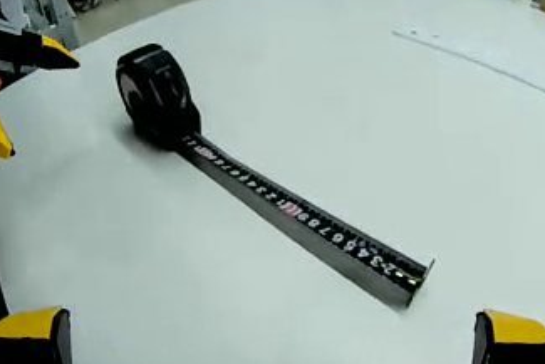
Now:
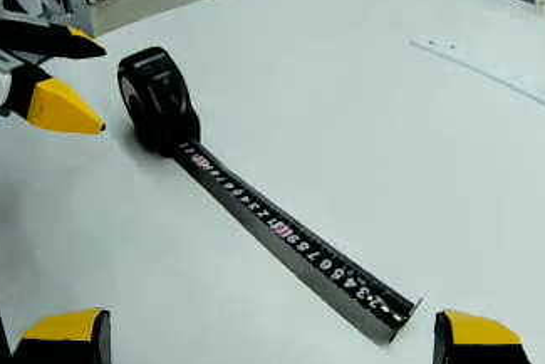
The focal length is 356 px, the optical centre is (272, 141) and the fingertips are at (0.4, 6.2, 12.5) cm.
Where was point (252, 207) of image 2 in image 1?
[259, 190]
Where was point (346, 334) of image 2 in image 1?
[360, 301]
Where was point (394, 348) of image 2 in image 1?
[411, 312]
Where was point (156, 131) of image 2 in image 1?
[156, 126]
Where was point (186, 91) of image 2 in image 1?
[186, 85]
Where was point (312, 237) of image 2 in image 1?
[322, 214]
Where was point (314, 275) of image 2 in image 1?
[326, 249]
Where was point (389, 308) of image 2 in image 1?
[404, 273]
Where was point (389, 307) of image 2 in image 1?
[404, 272]
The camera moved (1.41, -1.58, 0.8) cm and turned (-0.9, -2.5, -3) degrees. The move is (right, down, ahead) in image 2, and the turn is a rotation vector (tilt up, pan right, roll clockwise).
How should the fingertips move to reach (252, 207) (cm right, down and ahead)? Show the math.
Match in image 1: (259, 190)
Lens distortion: small
Corrected for the turn = (259, 190) rotated by (0.9, 2.5, 3) degrees = (272, 184)
Disparity in y = 184 − 207 = -23 px
Pixels from centre = 184 − 141 = 43 px
Depth = (focal length × move down − pixels from centre × move ahead) ÷ disparity = (356 × (-1.58) − 43 × 0.8) ÷ (-23) = (-562.48 − 34.4) ÷ (-23) = -596.88 ÷ (-23) = 26.0 cm
Right of the camera = (x − centre x) × depth ÷ focal length = (252 − 272) × 26.0 ÷ 356 = -1.5 cm
Down from the camera = (y − centre y) × depth ÷ focal length = (207 − 141) × 26.0 ÷ 356 = 4.8 cm
Offset = (right, down, depth) − fingertips = (-1.5, 4.8, 26.0) − (0.4, 6.2, 12.5) = (-1.9, -1.4, 13.5) cm
Between the fingers? no
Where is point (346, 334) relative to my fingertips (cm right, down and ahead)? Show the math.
Match in image 1: (360, 301)
Lens distortion: too large to triangulate
Estimated depth ≈ 18.2 cm
Right of the camera ≈ 4.3 cm
Down from the camera ≈ 11.2 cm
Offset = (right, down, depth) − fingertips = (4.3, 11.2, 18.2) − (0.4, 6.2, 12.5) = (3.9, 5.0, 5.7) cm
Between the fingers? no
